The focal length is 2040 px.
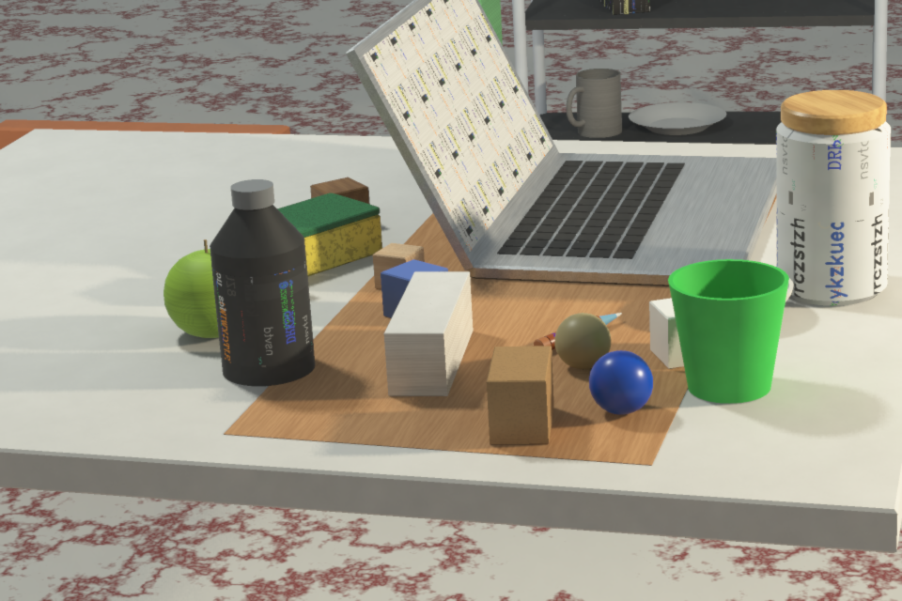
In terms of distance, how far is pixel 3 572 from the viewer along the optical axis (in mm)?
2612

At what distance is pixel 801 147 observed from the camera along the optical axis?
1.494 meters

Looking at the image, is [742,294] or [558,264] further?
[558,264]

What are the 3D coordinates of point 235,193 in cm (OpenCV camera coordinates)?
(-15.0, -7.4, 141.8)

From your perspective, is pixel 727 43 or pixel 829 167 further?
pixel 727 43

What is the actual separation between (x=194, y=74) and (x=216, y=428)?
382.0cm

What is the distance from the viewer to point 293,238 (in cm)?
142.8

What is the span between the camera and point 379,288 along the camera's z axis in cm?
161.9

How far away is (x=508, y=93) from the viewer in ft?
6.087

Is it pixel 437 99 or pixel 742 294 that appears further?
pixel 437 99

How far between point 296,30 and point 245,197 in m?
4.172

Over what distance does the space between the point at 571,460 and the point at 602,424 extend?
0.188 ft

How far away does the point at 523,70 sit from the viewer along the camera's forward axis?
11.327ft

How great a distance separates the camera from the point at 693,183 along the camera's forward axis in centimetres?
179.8

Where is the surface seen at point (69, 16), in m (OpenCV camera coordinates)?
(-1.098, -0.819, 5.867)

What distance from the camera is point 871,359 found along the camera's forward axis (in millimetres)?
1430

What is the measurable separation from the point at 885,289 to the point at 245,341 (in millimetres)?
495

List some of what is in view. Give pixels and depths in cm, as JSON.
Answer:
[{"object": "bottle", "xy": [261, 291], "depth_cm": 141.9}, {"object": "block", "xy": [428, 334], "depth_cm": 139.2}]
